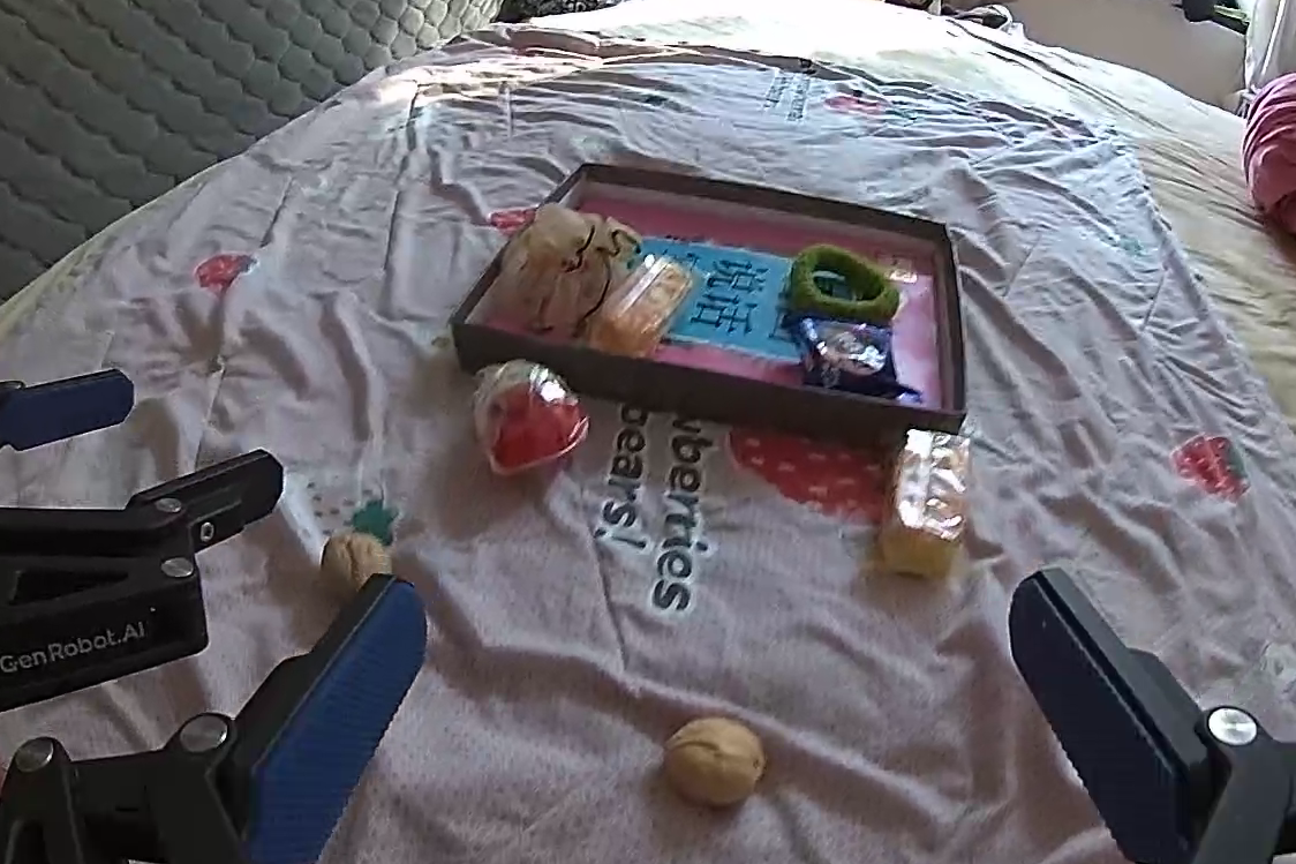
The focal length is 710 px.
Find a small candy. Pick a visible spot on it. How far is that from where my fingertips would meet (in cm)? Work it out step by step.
Where the fingertips would meet: pixel (728, 570), depth: about 12.9 cm
Small candy: pixel (527, 419), depth: about 33.5 cm
Ahead = object depth - fingertip depth = 33.5 - 12.9 = 20.6 cm
Right of the fingertips: about -9.6 cm
Down from the fingertips: about -1.5 cm
Straight-line distance = sqrt(ahead^2 + right^2 + down^2) = sqrt(20.6^2 + (-9.6)^2 + (-1.5)^2) = 22.8 cm
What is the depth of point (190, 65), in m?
0.583
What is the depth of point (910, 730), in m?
0.251
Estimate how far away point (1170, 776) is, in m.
0.061
